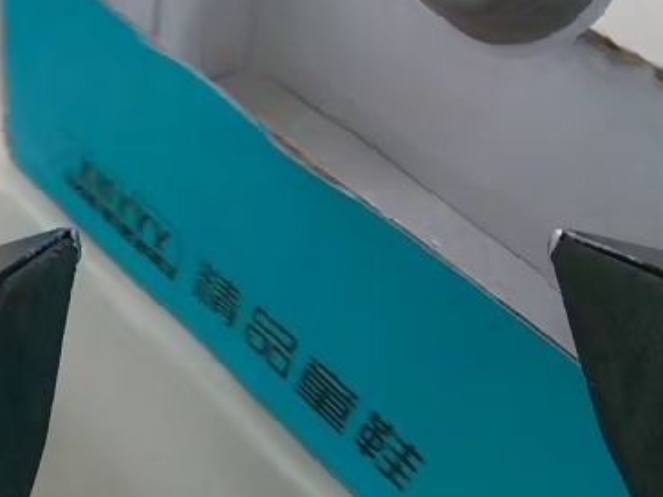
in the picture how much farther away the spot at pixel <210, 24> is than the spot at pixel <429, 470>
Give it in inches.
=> Approximately 4.7 inches.
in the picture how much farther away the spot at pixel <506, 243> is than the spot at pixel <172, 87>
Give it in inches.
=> Approximately 4.6 inches.
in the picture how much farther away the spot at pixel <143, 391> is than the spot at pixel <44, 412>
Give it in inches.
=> Approximately 4.7 inches.
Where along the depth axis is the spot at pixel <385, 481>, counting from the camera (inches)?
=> Approximately 7.6 inches.
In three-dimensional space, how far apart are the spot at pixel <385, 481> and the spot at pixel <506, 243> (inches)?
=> Approximately 5.2 inches.
